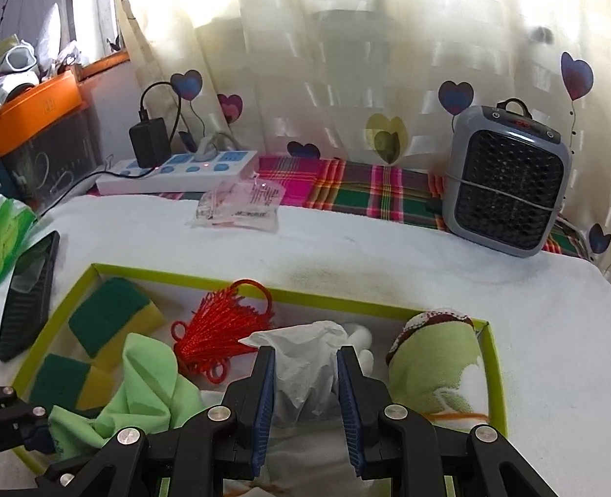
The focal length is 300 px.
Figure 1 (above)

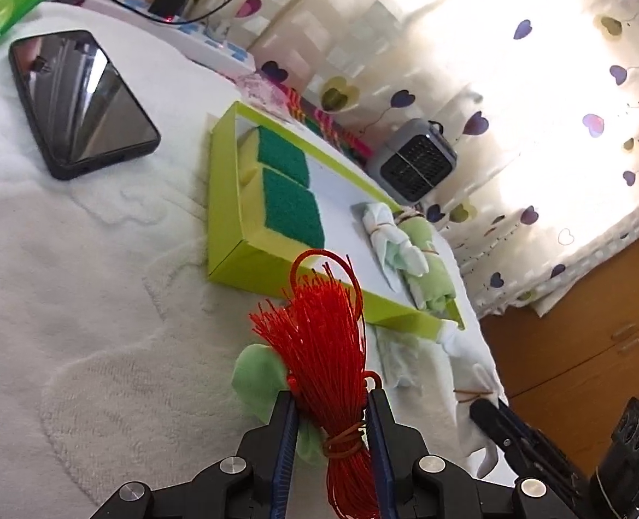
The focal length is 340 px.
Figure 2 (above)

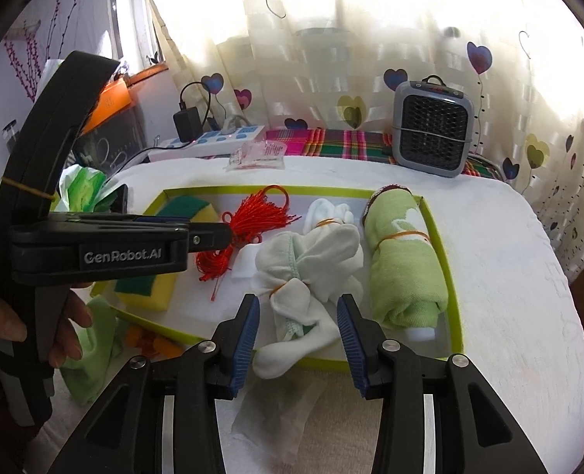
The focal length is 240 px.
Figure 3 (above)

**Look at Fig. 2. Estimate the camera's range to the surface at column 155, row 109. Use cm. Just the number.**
21.7

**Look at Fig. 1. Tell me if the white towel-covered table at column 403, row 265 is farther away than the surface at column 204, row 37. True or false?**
False.

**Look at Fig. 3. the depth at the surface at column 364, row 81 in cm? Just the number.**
34.3

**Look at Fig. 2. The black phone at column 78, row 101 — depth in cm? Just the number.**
15.2

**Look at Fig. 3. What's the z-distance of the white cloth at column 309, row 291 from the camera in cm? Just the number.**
14.0

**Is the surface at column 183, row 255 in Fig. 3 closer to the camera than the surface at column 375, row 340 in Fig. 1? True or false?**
True.

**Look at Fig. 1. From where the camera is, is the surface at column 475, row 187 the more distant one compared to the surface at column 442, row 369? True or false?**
True.

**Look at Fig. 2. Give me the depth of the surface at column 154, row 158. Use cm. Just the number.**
19.2

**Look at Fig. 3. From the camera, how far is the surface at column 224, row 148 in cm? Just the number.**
39.2

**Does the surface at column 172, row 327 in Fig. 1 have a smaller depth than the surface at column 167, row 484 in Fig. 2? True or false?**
False.

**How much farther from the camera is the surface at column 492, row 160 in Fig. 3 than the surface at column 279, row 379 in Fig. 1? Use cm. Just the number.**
23.2

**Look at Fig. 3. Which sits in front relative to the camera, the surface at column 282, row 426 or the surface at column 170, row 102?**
surface at column 282, row 426

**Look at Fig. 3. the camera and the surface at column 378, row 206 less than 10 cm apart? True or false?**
False.

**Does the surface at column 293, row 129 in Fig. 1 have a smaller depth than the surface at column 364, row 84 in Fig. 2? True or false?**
True.

